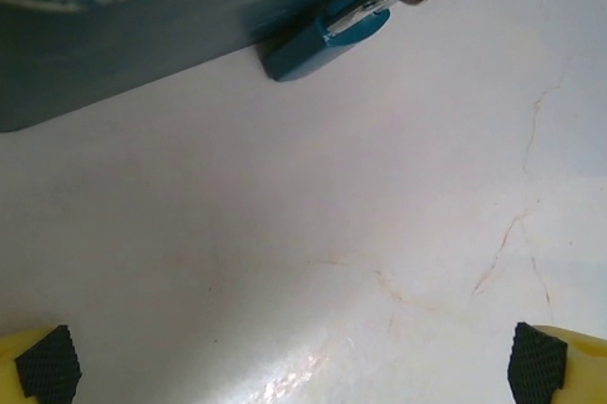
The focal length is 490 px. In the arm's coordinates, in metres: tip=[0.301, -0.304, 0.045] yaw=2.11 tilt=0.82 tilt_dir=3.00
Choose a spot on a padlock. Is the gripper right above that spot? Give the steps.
Padlock: at (325, 36)
Spot straight below the gripper: (224, 332)
Gap right in the image ≈ 0.012 m
Gap up in the image ≈ 0.067 m
Image right, in the arm's axes = (cos(yaw), sin(yaw)) = (cos(2.11), sin(2.11)) = (-0.513, 0.858)
Image up, in the arm's axes = (-sin(yaw), cos(yaw)) = (-0.858, -0.513)
Move = gap right × image right + gap up × image up = 0.012 × (-0.513, 0.858) + 0.067 × (-0.858, -0.513) = (-0.064, -0.024) m
Target = tip + move = (0.301, -0.304) + (-0.064, -0.024) = (0.237, -0.328) m
Length of the move = √((-0.064)² + (-0.024)²) = 0.068 m
Lined up (within 0.02 m)? 0.068 ≥ 0.02, so no
